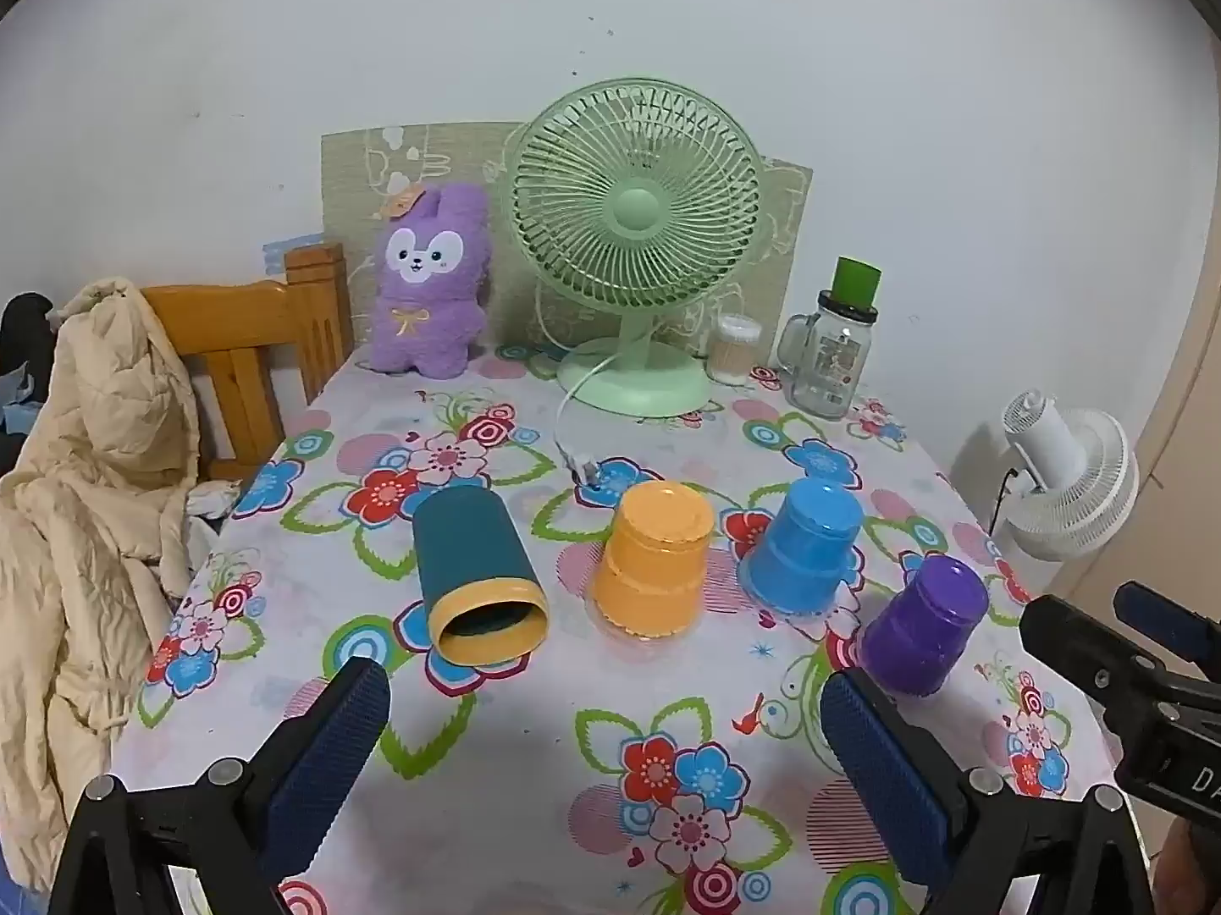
Which of the two, the fluffy purple bunny toy at x=433, y=256 or the orange cup at x=654, y=565, is longer in real life?
=> the fluffy purple bunny toy
The orange cup at x=654, y=565: which way does the fluffy purple bunny toy at x=433, y=256 have to move to get there, right or left?
=> right
On screen, is the blue cup at x=795, y=565 positioned down or up compared with the green fan at x=635, y=199?
=> down
Please say whether the green fan at x=635, y=199 appears left or right of the purple cup at x=913, y=642 in the photo.
=> left
Should the orange cup at x=654, y=565 go down or up in the frame in order to reach the green fan at x=635, y=199?
=> up
Picture-wise, does getting the purple cup at x=913, y=642 to the green fan at x=635, y=199 require moving it down or up?
=> up
